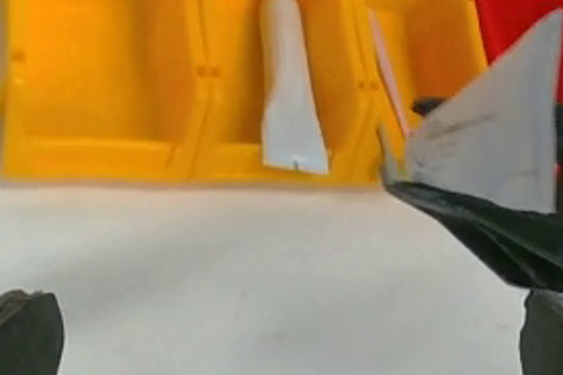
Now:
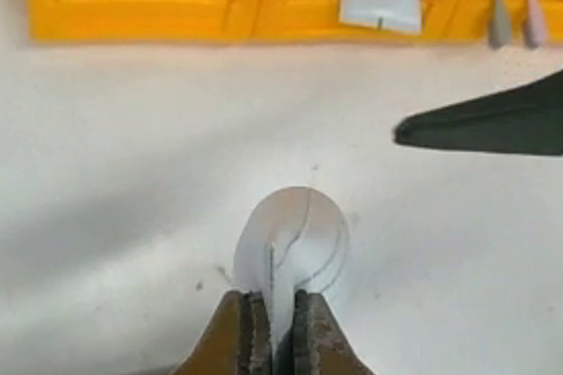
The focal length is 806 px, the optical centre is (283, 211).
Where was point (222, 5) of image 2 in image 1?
[166, 150]
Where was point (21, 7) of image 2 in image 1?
out of view
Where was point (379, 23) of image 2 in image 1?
[295, 166]
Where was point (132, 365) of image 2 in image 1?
out of view
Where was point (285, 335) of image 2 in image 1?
on the gripper
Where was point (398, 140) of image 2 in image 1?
moved
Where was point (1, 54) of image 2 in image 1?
out of view
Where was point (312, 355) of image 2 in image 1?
on the gripper
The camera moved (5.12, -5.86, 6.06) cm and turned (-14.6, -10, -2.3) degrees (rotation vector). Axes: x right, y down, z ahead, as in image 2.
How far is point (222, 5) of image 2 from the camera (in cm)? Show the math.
In image 1: (166, 150)
Lens distortion: small
With the camera's turn undone = (166, 150) rotated by (14.6, 10, 2.3) degrees = (313, -66)
Disparity in x = 313 - 222 = 91 px
Pixels from centre = 313 - 283 = 30 px
Depth = (focal length × move right - pixels from centre × move ahead) / disparity = (806 × 5.12 - 30 × 6.06) / 91 = (4126.72 - 181.8) / 91 = 3944.92 / 91 = 43.4 cm
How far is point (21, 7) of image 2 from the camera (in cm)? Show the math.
In image 1: out of view, so can't triangulate
Estimated depth ≈ 44.4 cm
